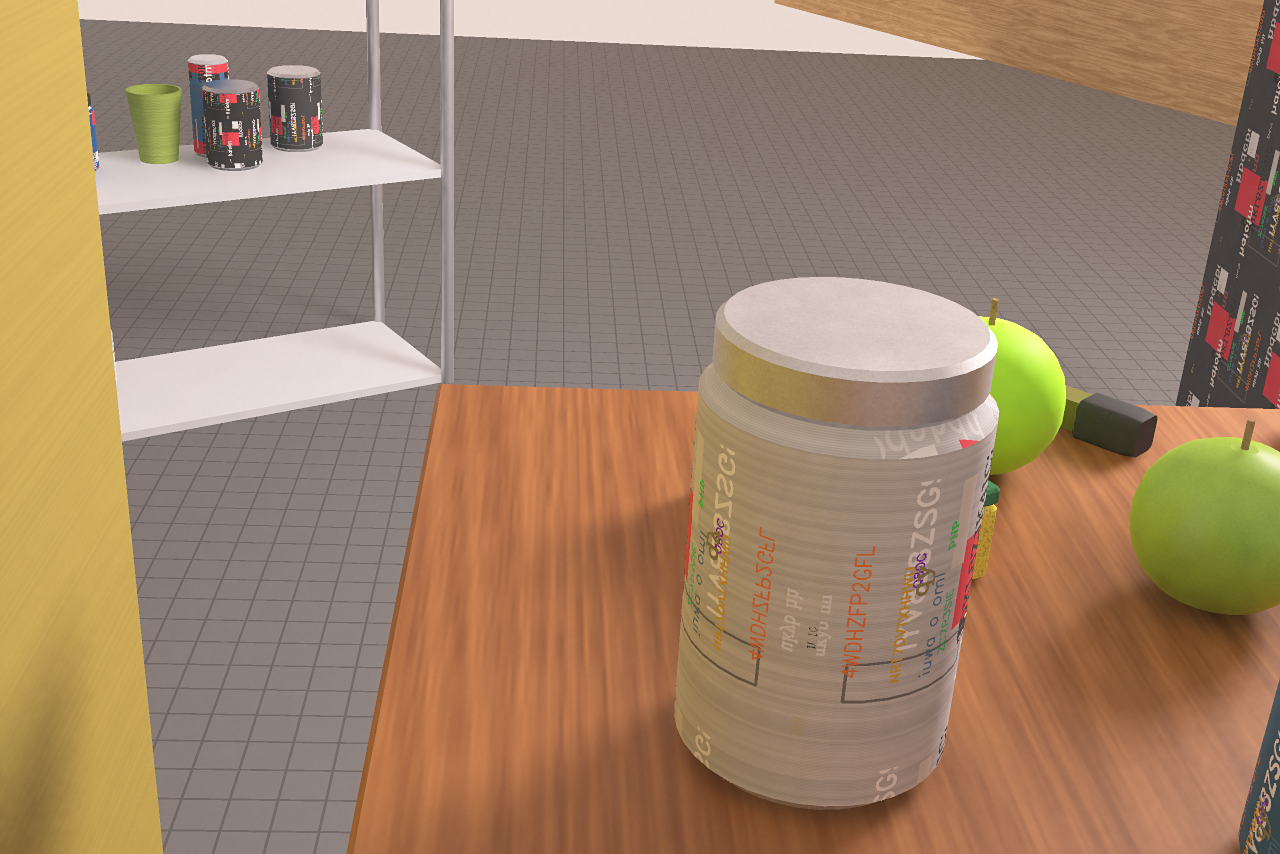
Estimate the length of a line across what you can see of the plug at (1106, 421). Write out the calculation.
Physical size ≈ 2.0 cm
Edges: (1098, 446), (1114, 398)
Apparent size = sqrt((1114 - 1098)^2 + (446 - 398)^2) = 51 px
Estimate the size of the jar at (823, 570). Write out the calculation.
Physical size ≈ 13.8 cm
Edges: (790, 805), (865, 280)
Apparent size = sqrt((865 - 790)^2 + (805 - 280)^2) = 530 px
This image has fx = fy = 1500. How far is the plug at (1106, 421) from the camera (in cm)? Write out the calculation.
Depth = focal length * physical size / apparent size = 1500 * 2.0 / 51 = 58.8 cm
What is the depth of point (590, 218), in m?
3.04
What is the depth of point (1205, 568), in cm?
47.2
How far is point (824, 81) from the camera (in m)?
4.44
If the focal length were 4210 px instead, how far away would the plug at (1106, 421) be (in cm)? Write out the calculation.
Depth = focal length * physical size / apparent size = 4210 * 2.0 / 51 = 165.1 cm
